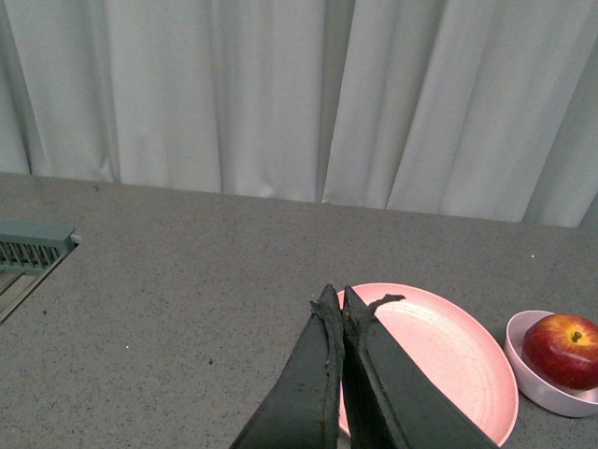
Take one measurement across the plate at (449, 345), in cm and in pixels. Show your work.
Actual span ≈ 19.6 cm
Edge pixels: (396, 284), (515, 420)
Span in pixels = √((515 − 396)² + (420 − 284)²) = 181 px
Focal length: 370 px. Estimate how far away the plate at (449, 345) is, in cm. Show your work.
Depth = focal length × actual span ÷ span in pixels = 370 × 19.6 ÷ 181 = 40.1 cm
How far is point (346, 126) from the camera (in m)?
0.638
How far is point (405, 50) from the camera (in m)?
0.584
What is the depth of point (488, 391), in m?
0.392
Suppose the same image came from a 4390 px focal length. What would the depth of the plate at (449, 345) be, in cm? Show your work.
Depth = focal length × actual span ÷ span in pixels = 4390 × 19.6 ÷ 181 = 475.4 cm
